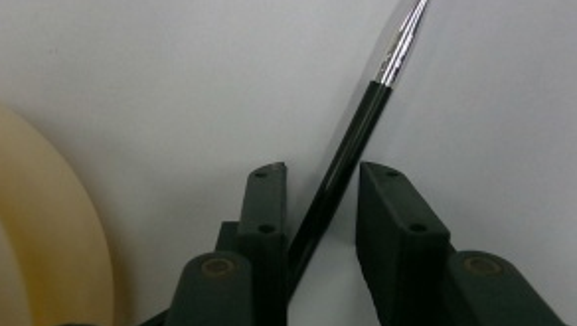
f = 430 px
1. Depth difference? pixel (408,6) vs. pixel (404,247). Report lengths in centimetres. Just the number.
4.4
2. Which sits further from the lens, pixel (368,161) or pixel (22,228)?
pixel (368,161)
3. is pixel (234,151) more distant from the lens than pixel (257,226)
Yes.
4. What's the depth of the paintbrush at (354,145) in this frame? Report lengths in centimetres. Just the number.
11.6
